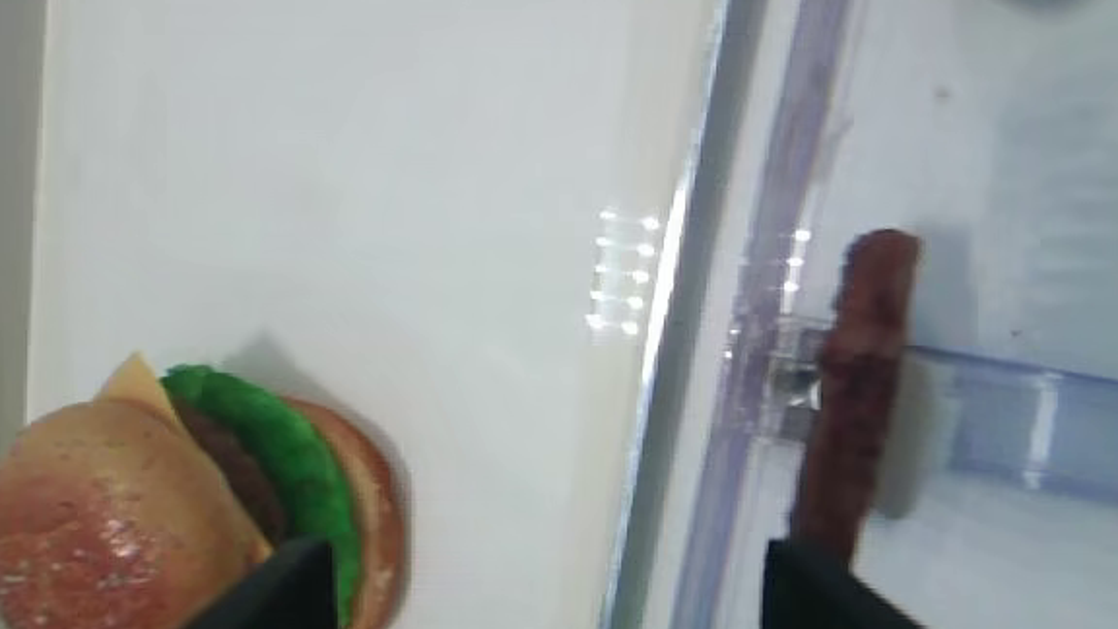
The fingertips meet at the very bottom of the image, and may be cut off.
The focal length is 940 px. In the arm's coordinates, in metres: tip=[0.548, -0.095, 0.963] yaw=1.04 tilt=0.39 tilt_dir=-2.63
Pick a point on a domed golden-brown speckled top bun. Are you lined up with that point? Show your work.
Domed golden-brown speckled top bun: pixel (119, 530)
Going straight down, the gripper lands at: (738, 389)
Gap right in the image ≈ -0.157 m
Gap up in the image ≈ -0.037 m
Image right, in the arm's axes = (cos(yaw), sin(yaw)) = (cos(1.04), sin(1.04)) = (0.506, 0.862)
Image up, in the arm's axes = (-sin(yaw), cos(yaw)) = (-0.862, 0.506)
Move = gap right × image right + gap up × image up = -0.157 × (0.506, 0.862) + (-0.037) × (-0.862, 0.506) = (-0.048, -0.154) m
Target = tip + move = (0.548, -0.095) + (-0.048, -0.154) = (0.500, -0.249) m
Distance to move = √((-0.048)² + (-0.154)²) = 0.161 m
Lined up (within 0.02 m)? 0.161 ≥ 0.02, so no
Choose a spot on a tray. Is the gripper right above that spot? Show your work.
Tray: pixel (398, 204)
Going straight down, the gripper lands at: (738, 389)
Gap right in the image ≈ -0.113 m
Gap up in the image ≈ 0.054 m
Image right, in the arm's axes = (cos(yaw), sin(yaw)) = (cos(1.04), sin(1.04)) = (0.506, 0.862)
Image up, in the arm's axes = (-sin(yaw), cos(yaw)) = (-0.862, 0.506)
Move = gap right × image right + gap up × image up = -0.113 × (0.506, 0.862) + 0.054 × (-0.862, 0.506) = (-0.104, -0.070) m
Target = tip + move = (0.548, -0.095) + (-0.104, -0.070) = (0.444, -0.165) m
Distance to move = √((-0.104)² + (-0.070)²) = 0.125 m
Lined up (within 0.02 m)? 0.125 ≥ 0.02, so no
